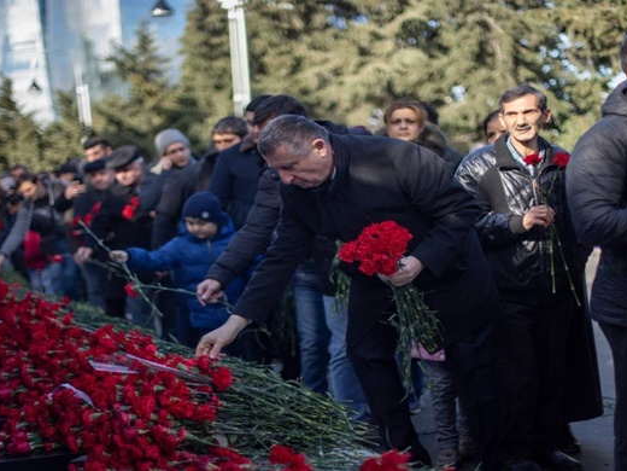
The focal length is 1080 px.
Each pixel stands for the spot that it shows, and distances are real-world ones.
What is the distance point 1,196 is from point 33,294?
830cm

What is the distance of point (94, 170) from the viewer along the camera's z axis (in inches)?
397

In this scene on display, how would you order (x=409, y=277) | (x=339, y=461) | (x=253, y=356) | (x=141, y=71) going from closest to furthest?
(x=339, y=461) < (x=409, y=277) < (x=253, y=356) < (x=141, y=71)

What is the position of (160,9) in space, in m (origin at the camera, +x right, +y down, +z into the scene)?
(-3.24, -4.81, 23.05)

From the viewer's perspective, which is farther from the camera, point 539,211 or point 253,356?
point 253,356

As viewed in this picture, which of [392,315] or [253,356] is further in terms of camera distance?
[253,356]

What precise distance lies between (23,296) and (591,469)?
459 centimetres

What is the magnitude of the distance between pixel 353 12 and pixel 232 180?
33.5 meters

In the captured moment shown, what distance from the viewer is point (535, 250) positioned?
553 centimetres

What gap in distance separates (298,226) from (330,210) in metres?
0.31

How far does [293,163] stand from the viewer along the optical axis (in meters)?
4.59

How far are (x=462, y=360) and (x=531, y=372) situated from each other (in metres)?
0.76

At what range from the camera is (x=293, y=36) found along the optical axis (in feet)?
144

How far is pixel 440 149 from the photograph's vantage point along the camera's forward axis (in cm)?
691

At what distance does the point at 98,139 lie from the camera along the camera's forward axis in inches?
448

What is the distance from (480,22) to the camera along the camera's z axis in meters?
33.6

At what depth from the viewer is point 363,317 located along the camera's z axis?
16.7ft

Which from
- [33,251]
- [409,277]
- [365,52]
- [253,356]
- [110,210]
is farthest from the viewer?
[365,52]

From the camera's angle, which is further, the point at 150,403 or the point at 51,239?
the point at 51,239

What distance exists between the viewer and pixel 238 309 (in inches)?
195

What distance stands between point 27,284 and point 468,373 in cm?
904

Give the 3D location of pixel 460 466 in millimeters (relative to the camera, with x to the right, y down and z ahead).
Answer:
(798, 1259, 5904)

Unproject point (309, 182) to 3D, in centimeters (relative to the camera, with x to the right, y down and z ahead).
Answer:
(-2, -23, 471)
